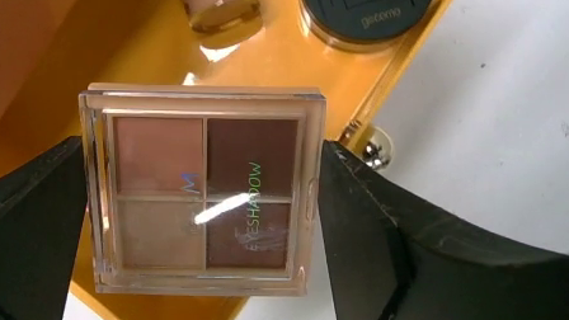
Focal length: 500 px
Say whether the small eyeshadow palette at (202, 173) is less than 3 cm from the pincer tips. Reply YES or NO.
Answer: YES
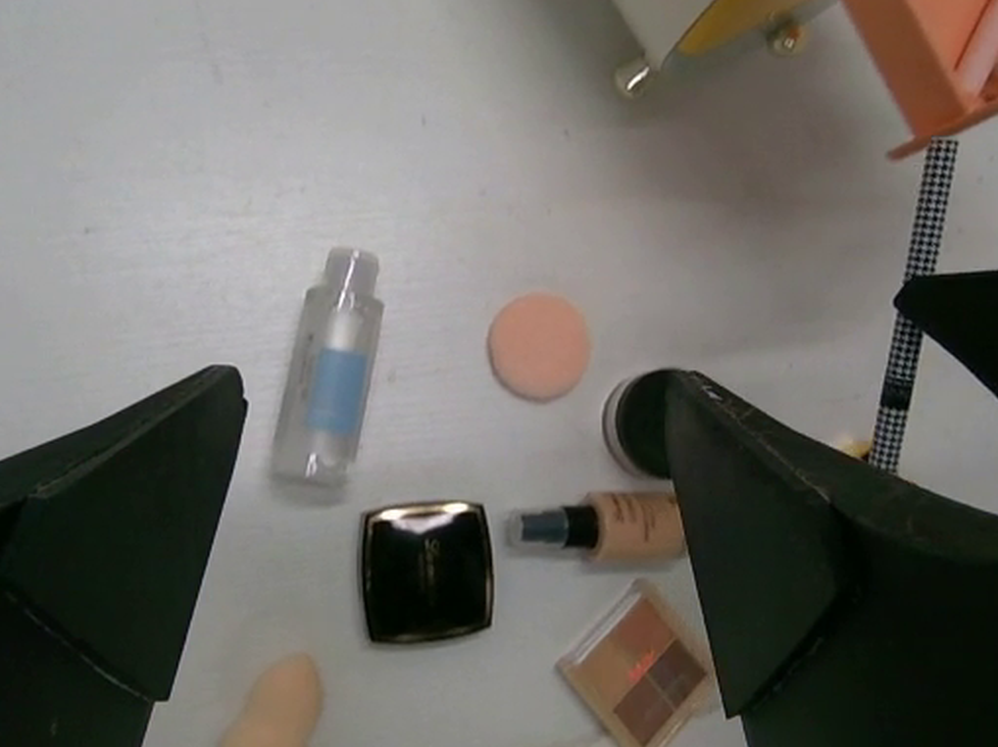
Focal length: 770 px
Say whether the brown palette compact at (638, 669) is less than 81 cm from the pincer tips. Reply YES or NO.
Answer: YES
